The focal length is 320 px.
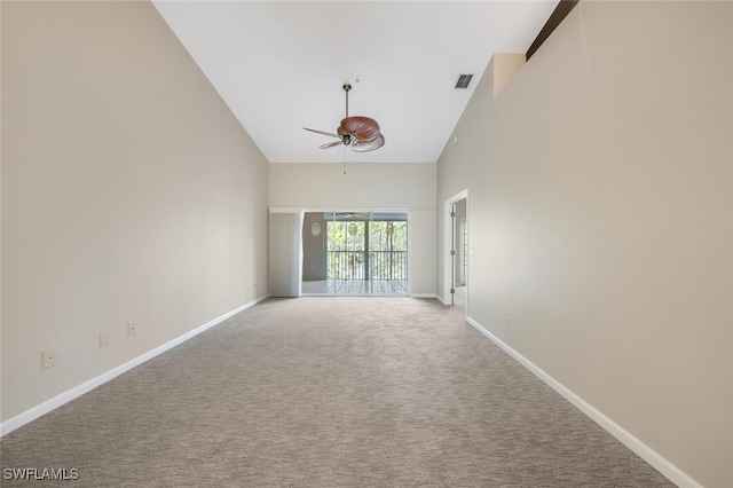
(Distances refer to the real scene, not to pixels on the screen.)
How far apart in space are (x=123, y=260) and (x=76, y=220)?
0.58 meters

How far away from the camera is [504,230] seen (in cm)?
358

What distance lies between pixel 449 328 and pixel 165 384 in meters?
3.37

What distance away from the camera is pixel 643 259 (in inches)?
68.4

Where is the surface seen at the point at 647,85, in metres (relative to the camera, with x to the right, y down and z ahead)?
(1.52, -0.86, 1.71)

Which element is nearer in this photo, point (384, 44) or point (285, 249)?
point (384, 44)

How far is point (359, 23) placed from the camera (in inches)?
138

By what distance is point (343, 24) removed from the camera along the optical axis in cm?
352

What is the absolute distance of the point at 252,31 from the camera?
3.66 m

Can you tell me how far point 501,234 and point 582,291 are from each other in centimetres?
149

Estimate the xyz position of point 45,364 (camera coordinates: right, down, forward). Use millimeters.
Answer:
(-2182, 821, 2152)

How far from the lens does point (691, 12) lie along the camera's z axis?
149 centimetres

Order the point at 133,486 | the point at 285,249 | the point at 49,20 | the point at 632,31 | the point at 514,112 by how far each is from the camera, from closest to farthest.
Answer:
the point at 133,486, the point at 632,31, the point at 49,20, the point at 514,112, the point at 285,249

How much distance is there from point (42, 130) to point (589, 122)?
3.71 meters

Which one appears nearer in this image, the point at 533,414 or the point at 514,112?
the point at 533,414

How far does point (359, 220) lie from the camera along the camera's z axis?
8.27 m

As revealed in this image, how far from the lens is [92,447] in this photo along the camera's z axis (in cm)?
177

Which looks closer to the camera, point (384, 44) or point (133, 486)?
point (133, 486)

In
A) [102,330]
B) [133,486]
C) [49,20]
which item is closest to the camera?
[133,486]

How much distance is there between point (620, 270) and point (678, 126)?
819 mm

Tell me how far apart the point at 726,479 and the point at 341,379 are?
7.19 feet

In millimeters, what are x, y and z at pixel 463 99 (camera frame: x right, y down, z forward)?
(1474, -2206, 4824)

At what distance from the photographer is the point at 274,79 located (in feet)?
14.8
